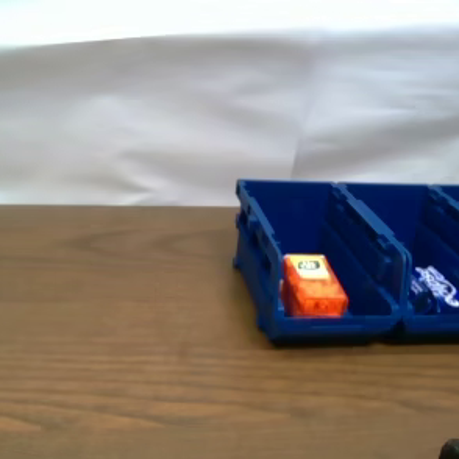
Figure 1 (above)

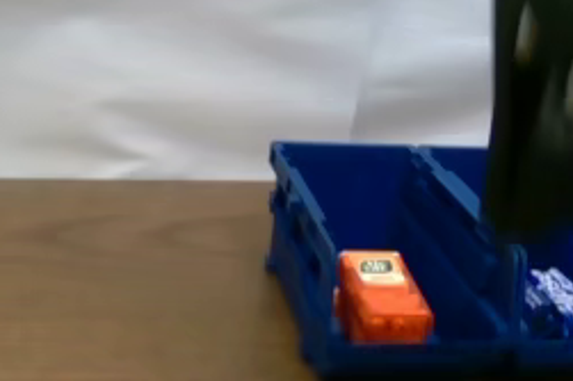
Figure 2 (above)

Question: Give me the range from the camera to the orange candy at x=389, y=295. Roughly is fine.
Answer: 0.40 m.

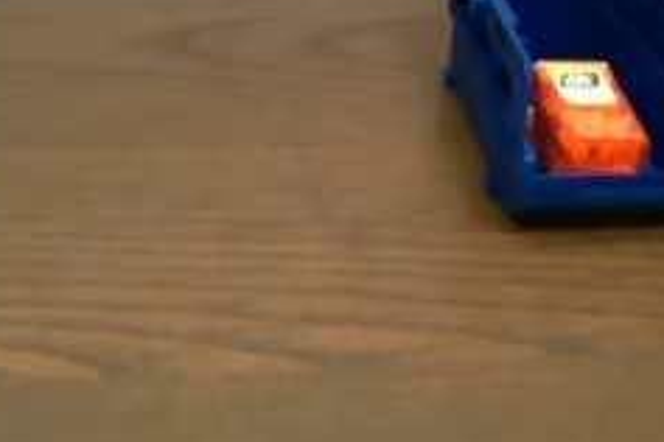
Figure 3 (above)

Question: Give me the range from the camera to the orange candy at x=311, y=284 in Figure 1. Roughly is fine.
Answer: 0.40 m.

